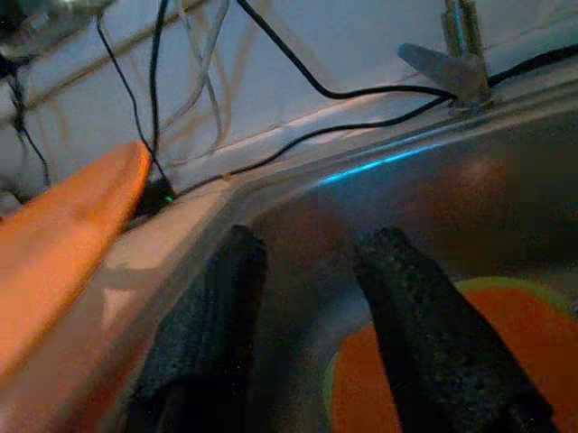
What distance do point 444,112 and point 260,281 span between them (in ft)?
1.080

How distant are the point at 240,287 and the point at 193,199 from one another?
16.28 inches

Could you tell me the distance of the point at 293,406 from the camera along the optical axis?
0.324 meters

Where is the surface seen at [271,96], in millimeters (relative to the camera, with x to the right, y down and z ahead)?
(-21, -140, 428)

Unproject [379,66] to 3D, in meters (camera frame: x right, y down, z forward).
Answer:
(0.095, -0.156, 0.376)

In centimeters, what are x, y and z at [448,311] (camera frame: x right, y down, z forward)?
(2.9, 1.7, 6.5)

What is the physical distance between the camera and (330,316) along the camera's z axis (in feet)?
1.241

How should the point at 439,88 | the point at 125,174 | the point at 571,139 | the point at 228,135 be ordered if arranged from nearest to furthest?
1. the point at 125,174
2. the point at 571,139
3. the point at 439,88
4. the point at 228,135

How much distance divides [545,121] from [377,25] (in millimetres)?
179

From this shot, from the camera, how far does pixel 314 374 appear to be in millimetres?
349

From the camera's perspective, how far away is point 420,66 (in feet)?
0.982

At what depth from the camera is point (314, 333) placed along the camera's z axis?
0.370 m

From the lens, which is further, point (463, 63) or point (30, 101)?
point (30, 101)

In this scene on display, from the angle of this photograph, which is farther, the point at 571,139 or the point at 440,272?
the point at 571,139

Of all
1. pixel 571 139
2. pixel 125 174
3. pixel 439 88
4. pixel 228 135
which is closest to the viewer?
pixel 125 174

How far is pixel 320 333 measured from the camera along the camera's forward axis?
372 millimetres

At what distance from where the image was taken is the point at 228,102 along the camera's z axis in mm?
442

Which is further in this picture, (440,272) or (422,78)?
(422,78)

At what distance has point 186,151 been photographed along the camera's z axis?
19.57 inches

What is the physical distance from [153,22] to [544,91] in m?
0.394

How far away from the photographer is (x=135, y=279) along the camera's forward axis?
0.339m

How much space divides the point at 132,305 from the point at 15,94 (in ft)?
1.252

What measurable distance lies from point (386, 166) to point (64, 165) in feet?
1.652
